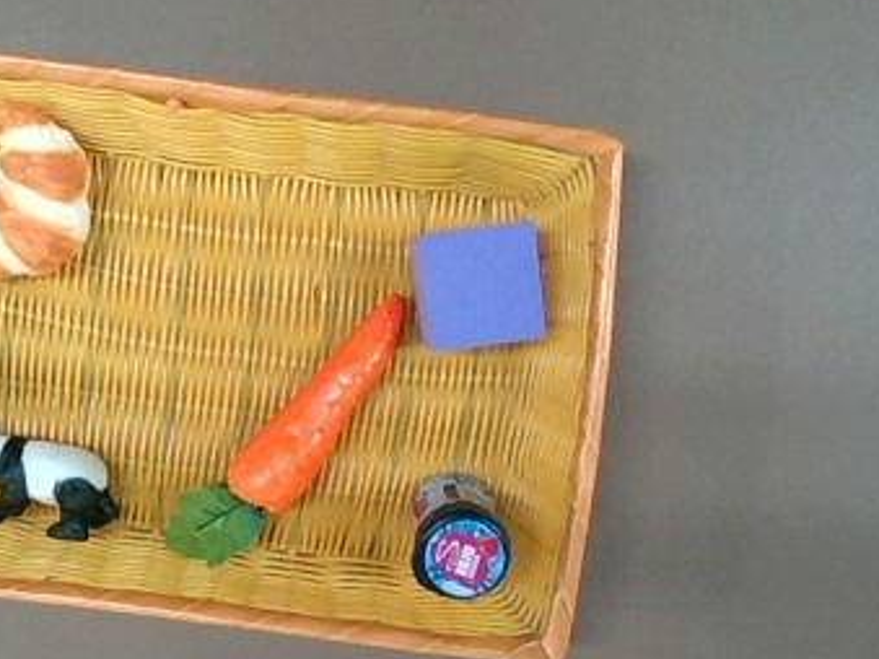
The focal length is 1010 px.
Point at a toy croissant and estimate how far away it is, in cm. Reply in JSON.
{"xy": [22, 219], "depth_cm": 52.3}
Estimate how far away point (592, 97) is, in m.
0.568
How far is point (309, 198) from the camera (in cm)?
57.0
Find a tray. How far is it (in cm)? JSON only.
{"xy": [257, 211], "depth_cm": 57.1}
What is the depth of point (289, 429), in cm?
55.0
